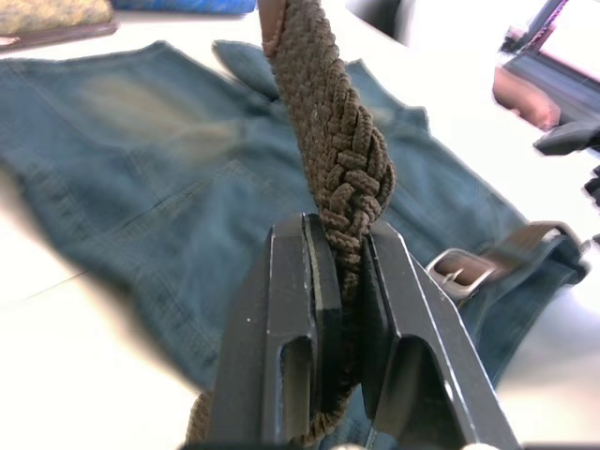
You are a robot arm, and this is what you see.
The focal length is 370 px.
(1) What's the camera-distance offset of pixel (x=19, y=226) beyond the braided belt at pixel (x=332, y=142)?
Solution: 0.154 meters
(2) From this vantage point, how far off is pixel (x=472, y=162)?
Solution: 0.525 meters
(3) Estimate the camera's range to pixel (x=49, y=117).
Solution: 0.297 meters
